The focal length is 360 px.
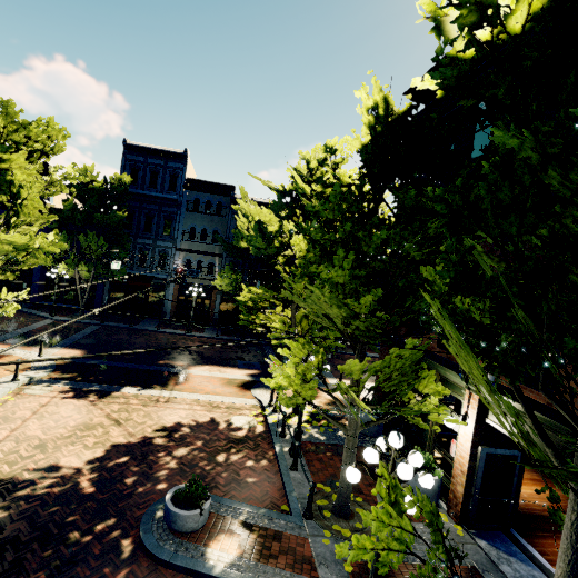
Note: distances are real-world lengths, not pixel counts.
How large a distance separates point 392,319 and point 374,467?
7242 mm

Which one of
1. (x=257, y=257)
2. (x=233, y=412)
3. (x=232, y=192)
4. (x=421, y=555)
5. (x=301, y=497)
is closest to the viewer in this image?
(x=421, y=555)

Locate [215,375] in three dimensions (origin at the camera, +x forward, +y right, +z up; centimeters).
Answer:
(1867, -392, -448)

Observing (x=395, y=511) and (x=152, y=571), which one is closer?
(x=395, y=511)

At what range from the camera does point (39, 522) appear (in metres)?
7.63

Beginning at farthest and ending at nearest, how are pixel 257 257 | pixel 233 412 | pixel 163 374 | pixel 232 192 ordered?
pixel 232 192, pixel 257 257, pixel 163 374, pixel 233 412

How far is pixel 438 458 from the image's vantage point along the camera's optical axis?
13.4 meters

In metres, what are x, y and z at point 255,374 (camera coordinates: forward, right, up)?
(19.97, -1.94, -4.69)

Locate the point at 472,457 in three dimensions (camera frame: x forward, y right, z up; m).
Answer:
(9.84, 4.76, -4.37)

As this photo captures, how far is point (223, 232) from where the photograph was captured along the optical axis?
30.5 metres

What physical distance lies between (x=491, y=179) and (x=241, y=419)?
1330 cm

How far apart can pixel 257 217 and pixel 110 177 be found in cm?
1080

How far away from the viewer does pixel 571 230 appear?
2842 mm

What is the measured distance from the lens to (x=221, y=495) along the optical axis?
9.61 meters

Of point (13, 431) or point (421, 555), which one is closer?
point (421, 555)

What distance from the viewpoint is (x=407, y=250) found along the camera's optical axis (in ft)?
22.0

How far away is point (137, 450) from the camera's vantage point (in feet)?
35.7

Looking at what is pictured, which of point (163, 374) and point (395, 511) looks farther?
point (163, 374)

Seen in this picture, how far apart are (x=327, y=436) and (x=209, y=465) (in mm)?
4790

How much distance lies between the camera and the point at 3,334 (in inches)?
771

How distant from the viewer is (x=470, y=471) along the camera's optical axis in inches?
388

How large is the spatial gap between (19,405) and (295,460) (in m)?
9.84

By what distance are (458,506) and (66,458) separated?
35.3ft
